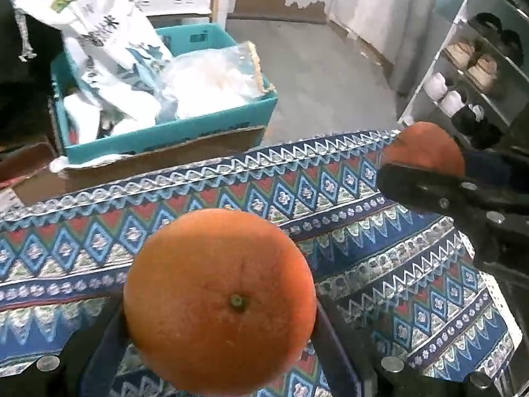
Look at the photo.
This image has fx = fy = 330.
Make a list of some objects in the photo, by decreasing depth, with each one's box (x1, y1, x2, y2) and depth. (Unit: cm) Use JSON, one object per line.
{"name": "shoe", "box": [423, 72, 449, 102], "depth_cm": 90.6}
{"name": "shoe", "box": [438, 90, 466, 118], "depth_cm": 86.0}
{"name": "shoe", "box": [445, 40, 475, 70], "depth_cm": 76.3}
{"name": "teal plastic bin", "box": [51, 23, 277, 165], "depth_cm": 60.5}
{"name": "small orange fruit", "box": [124, 209, 317, 397], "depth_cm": 8.5}

